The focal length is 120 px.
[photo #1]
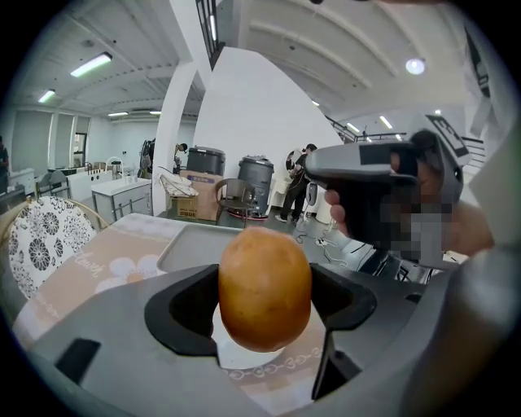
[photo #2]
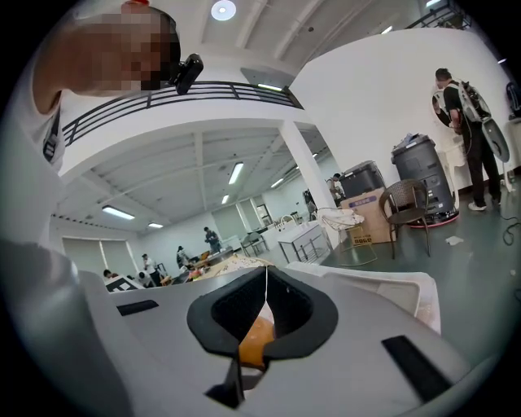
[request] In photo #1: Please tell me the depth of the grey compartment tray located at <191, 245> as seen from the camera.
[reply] 0.31 m
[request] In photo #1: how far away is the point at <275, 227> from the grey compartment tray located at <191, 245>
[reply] 1.80 m
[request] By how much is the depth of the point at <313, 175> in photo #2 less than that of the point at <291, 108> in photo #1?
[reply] 0.41 m
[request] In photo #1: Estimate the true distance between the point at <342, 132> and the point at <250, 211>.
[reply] 5.48 m
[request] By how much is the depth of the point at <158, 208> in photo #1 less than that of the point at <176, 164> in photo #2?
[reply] 0.44 m
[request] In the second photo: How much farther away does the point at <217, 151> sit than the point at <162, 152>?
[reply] 0.75 m
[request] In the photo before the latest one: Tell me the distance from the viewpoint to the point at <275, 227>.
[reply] 2.04 m
